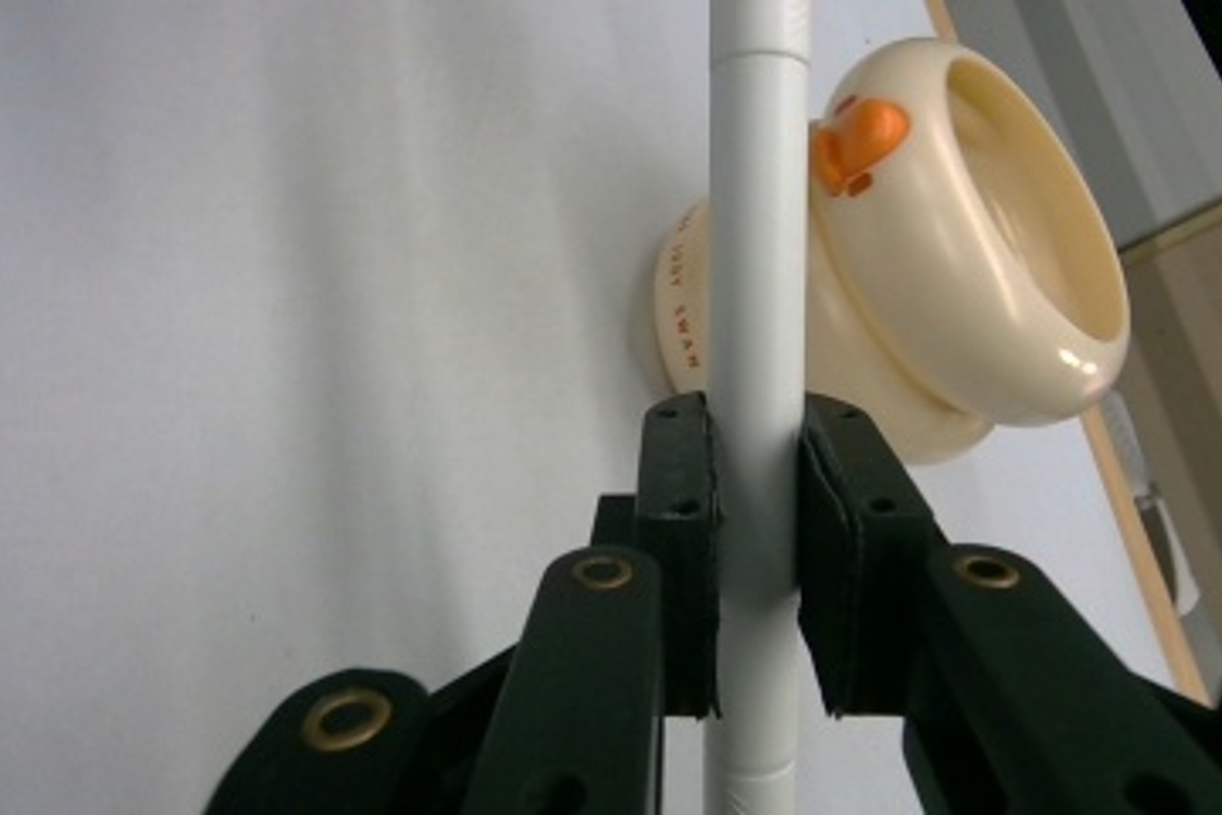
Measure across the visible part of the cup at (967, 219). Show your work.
True size ~ 9.7 cm
Edges: (967, 52), (967, 446)
Size in the image = 446 - 52 = 394 px
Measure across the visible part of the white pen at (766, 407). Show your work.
True size ~ 1.2 cm
Edges: (707, 406), (802, 408)
Size in the image = sqrt((802 - 707)**2 + (408 - 406)**2) = 95 px
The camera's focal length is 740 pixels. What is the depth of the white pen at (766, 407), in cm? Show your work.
Depth = focal length * true size / size in the image = 740 * 1.2 / 95 = 9.3 cm
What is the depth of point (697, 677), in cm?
7.8
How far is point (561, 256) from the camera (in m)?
0.21
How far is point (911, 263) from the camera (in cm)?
15.1
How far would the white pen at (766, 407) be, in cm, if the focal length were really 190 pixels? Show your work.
Depth = focal length * true size / size in the image = 190 * 1.2 / 95 = 2.4 cm
